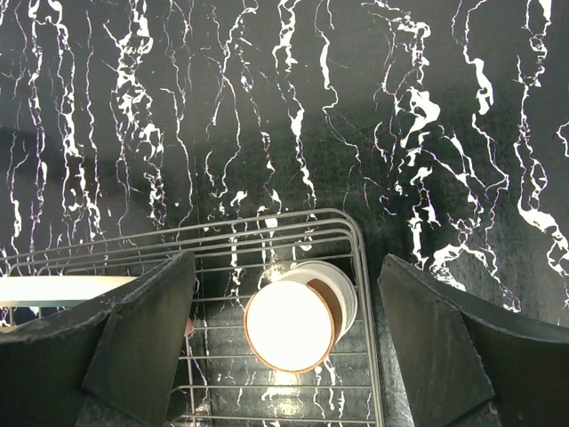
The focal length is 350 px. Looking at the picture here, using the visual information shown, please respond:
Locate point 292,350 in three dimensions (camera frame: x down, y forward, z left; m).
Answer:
(0.094, 0.247, -0.003)

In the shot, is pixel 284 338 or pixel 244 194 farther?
pixel 244 194

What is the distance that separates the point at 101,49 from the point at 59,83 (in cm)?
8.3

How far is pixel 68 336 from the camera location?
2.65 inches

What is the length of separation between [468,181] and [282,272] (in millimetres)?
199

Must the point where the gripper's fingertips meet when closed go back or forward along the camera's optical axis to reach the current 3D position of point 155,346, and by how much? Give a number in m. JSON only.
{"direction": "back", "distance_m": 0.042}

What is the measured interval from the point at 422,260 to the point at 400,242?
1.01 inches

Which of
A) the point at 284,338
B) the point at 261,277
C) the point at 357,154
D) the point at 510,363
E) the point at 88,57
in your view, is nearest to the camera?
the point at 510,363

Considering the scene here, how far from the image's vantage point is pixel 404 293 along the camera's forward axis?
0.385 ft

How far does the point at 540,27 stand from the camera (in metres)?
0.303

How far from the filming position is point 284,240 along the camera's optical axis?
367 mm

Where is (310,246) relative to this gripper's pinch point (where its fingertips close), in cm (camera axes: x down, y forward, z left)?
(1.1, 20.9, -2.5)

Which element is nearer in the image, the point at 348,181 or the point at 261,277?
the point at 348,181

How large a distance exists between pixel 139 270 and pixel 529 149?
430mm

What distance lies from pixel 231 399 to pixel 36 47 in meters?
0.550

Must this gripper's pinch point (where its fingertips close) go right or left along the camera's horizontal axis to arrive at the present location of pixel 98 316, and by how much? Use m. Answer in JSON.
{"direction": "left", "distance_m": 0.044}

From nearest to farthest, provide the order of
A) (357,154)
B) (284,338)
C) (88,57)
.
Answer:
(284,338)
(357,154)
(88,57)

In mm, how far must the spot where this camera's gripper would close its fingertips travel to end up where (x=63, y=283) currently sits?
170

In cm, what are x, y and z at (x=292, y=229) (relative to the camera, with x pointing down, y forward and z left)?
(1.2, 36.5, -0.4)

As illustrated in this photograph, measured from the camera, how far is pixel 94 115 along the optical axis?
457 mm

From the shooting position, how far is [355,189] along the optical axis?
34.7 centimetres

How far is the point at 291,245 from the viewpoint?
0.364m

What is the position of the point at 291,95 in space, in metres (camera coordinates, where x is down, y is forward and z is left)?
(-0.130, 0.372, -0.003)

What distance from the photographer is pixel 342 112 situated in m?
0.354

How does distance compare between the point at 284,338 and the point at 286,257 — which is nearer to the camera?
the point at 284,338

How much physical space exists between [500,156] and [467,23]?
129 millimetres

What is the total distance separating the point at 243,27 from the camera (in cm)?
39.4
